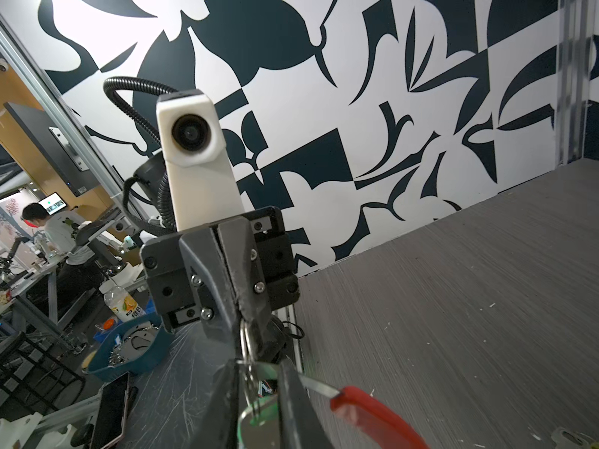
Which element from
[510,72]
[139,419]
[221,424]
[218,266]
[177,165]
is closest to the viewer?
[221,424]

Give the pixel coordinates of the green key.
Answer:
(258, 417)

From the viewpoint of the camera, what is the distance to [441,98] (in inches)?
25.00

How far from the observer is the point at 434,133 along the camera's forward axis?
2.189 ft

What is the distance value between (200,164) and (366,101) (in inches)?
21.71

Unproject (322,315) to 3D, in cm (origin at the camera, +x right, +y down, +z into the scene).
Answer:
(4.6, 18.9, 57.2)

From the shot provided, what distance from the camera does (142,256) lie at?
0.462 ft

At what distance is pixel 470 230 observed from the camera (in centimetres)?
61.8

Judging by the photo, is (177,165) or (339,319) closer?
(177,165)

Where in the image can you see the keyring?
[569,439]

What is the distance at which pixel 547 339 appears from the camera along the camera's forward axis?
0.408m

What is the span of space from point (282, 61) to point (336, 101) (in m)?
0.146

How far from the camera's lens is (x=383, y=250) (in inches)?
26.30

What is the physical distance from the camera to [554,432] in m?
0.331

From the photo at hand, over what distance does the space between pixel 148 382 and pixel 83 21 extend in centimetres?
78.0

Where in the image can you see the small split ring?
(246, 344)

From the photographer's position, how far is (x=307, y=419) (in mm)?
66

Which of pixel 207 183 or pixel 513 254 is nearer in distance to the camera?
pixel 207 183

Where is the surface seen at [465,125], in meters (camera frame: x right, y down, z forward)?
(0.383, -0.220, 0.669)

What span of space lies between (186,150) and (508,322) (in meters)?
0.517
